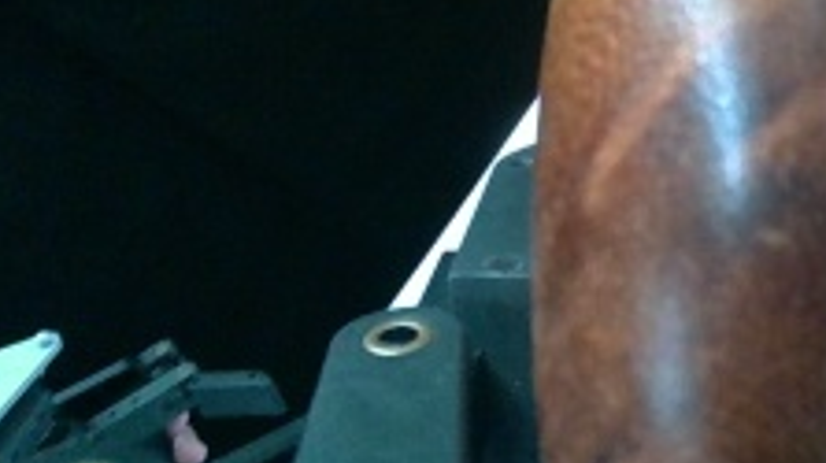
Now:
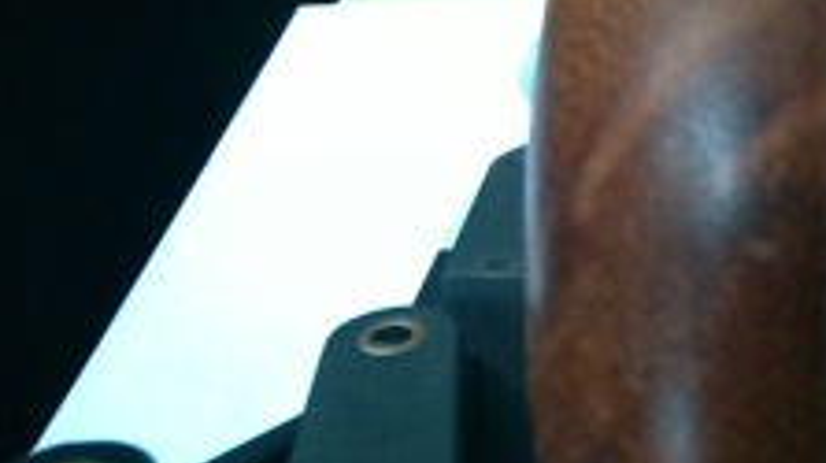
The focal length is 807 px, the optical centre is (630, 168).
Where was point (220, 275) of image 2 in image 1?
hidden
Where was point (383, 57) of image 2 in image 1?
out of view
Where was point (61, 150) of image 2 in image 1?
[393, 68]
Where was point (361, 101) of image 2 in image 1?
hidden
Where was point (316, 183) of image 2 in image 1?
hidden
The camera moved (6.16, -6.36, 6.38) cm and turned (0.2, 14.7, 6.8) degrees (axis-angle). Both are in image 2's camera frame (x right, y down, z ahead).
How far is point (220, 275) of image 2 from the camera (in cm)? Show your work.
Match in image 1: hidden, so can't triangulate
Depth by eye ≈ 44.1 cm
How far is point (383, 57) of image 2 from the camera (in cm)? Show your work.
Match in image 1: out of view, so can't triangulate
Depth by eye ≈ 46.6 cm
